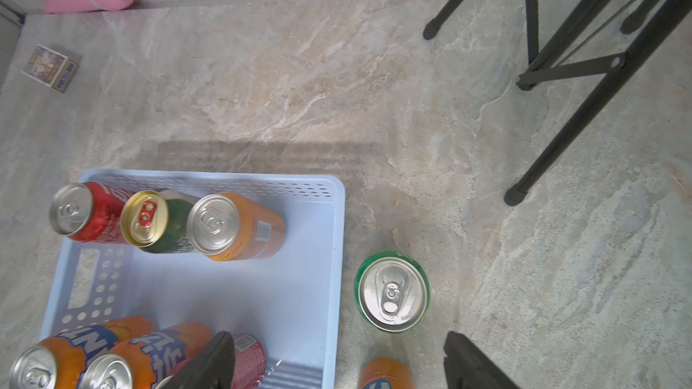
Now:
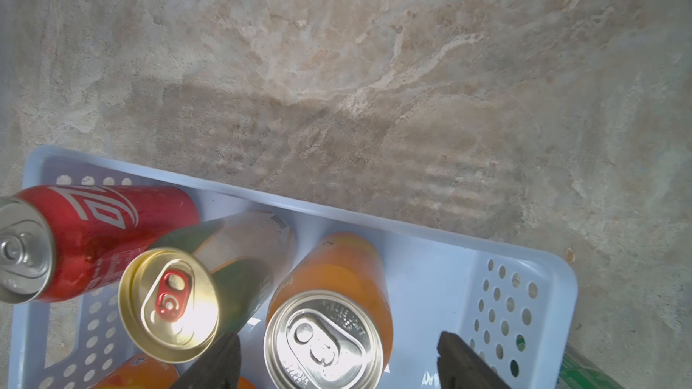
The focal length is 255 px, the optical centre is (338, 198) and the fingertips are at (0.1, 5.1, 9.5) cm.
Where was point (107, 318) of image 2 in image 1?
[112, 276]
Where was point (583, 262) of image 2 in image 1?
[402, 204]
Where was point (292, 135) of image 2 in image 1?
[231, 159]
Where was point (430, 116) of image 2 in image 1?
[307, 137]
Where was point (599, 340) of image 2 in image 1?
[422, 251]
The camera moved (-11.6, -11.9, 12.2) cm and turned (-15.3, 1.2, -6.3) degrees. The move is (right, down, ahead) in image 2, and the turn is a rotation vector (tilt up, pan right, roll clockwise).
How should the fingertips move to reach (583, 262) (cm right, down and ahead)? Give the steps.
Match in image 1: (402, 204)
Lens distortion: small
Corrected for the turn = (402, 204) rotated by (15.3, -1.2, 6.3) degrees = (401, 142)
Disparity in x = 401 - 583 = -182 px
Pixels from centre = 401 - 338 = 63 px
Depth = (focal length * move right - pixels from centre * move ahead) / disparity = (255 * (-11.6) - 63 * 12.2) / (-182) = (-2958 - 768.6) / (-182) = -3726.6 / (-182) = 20.5 cm
Right of the camera: about 19.8 cm
Down from the camera: about 4.7 cm
From the fingertips = (right, down, depth) - fingertips = (19.8, 4.7, 20.5) - (0.1, 5.1, 9.5) = (19.7, -0.4, 11.0) cm
Between the fingers? no
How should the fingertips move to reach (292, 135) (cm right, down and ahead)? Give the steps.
Match in image 1: (231, 159)
Lens distortion: small
Corrected for the turn = (231, 159) rotated by (15.3, -1.2, 6.3) degrees = (224, 70)
Disparity in x = 224 - 292 = -68 px
Pixels from centre = 224 - 338 = -114 px
Depth = (focal length * move right - pixels from centre * move ahead) / disparity = (255 * (-11.6) - (-114) * 12.2) / (-68) = (-2958 - (-1390.8)) / (-68) = -1567.2 / (-68) = 23.0 cm
Right of the camera: about -4.1 cm
Down from the camera: about -5.4 cm
From the fingertips = (right, down, depth) - fingertips = (-4.1, -5.4, 23.0) - (0.1, 5.1, 9.5) = (-4.2, -10.5, 13.5) cm
Between the fingers? no
